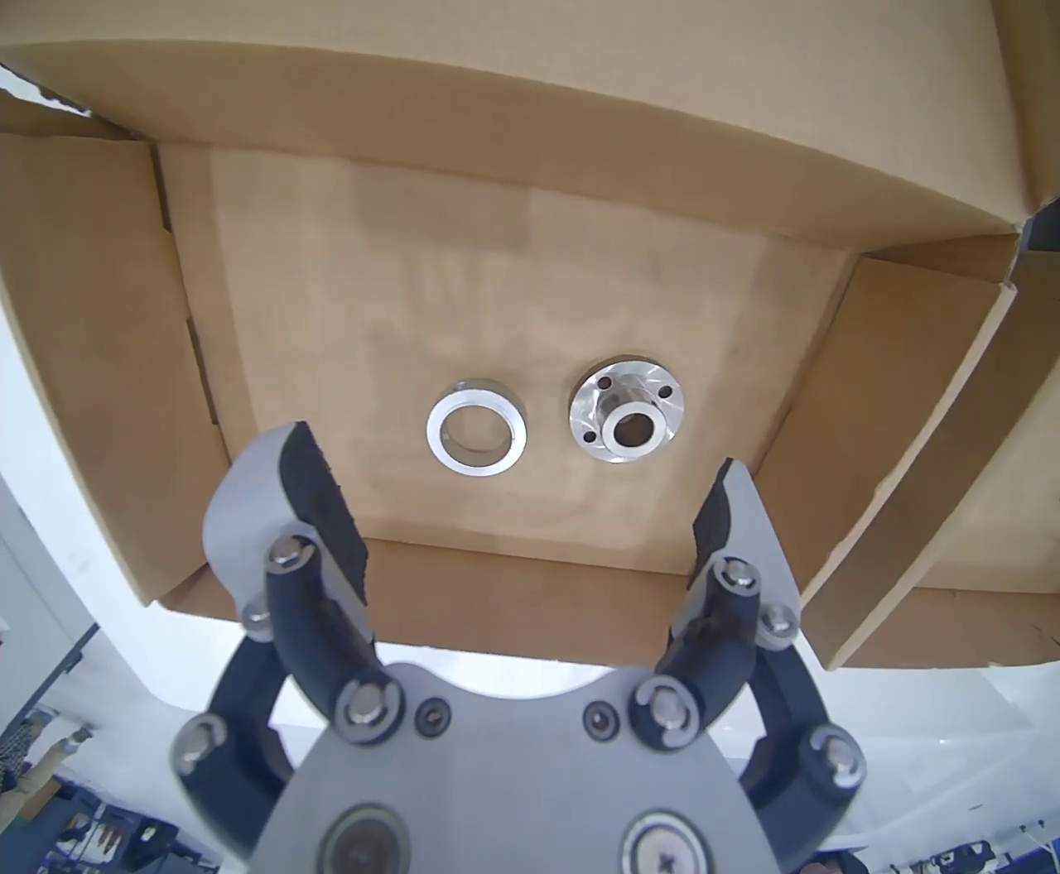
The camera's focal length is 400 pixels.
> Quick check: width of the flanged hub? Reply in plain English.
About 5.6 cm across.
